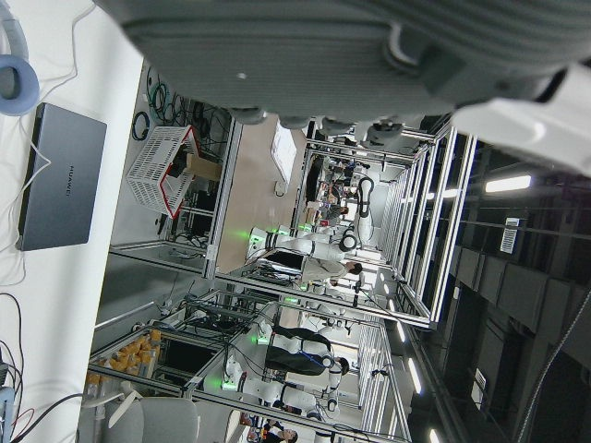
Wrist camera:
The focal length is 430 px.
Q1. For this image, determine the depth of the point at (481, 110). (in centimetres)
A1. About 10.3 centimetres from the camera.

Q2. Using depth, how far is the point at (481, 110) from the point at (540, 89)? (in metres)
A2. Roughly 0.013 metres.

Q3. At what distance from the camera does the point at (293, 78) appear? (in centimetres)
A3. Maybe 10.7 centimetres.

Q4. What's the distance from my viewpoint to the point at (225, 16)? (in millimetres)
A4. It's roughly 90 millimetres from the lens.

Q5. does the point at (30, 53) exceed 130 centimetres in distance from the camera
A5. No.

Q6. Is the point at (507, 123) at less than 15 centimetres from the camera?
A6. Yes.

